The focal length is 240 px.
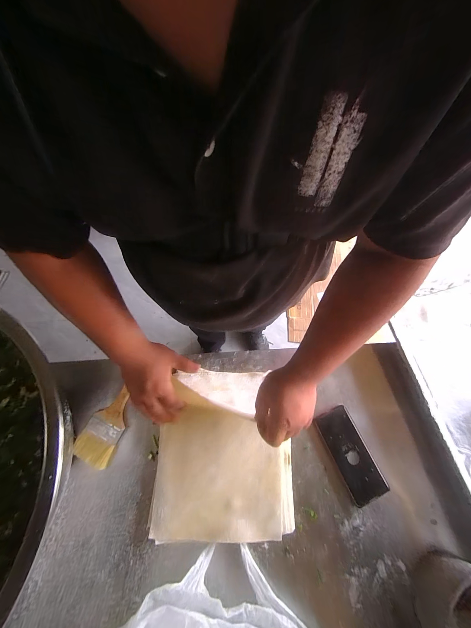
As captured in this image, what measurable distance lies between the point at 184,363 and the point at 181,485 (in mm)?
218

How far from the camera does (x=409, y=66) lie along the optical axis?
0.13m

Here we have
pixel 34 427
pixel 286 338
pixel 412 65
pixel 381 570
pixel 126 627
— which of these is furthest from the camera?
pixel 286 338

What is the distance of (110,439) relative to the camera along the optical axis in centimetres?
45.1

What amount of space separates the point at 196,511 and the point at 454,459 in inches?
18.54

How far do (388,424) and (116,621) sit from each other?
0.57 m

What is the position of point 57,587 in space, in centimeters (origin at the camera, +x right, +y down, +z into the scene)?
(-29.2, 44.8, 38.6)

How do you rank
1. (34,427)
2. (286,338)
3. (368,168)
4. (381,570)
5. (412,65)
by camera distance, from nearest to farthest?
(412,65) → (368,168) → (34,427) → (381,570) → (286,338)

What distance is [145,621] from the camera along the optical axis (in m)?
0.30

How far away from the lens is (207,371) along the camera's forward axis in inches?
19.74

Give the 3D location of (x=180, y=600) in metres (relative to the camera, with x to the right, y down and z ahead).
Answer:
(-0.077, 0.398, 0.327)

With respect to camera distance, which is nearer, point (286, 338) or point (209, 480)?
point (209, 480)

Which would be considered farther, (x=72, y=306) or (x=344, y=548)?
(x=344, y=548)

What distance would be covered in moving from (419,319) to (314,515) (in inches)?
18.45

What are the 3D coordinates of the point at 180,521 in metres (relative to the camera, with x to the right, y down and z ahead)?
(-0.095, 0.356, 0.404)

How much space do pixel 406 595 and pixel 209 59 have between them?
2.385ft

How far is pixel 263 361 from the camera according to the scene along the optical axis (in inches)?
20.69

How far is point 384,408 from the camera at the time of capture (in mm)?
488

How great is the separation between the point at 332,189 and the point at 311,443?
18.07 inches

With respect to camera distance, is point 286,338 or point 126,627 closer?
point 126,627

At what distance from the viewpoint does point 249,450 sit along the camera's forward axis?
447 millimetres

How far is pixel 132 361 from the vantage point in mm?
379

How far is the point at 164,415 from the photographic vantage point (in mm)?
416
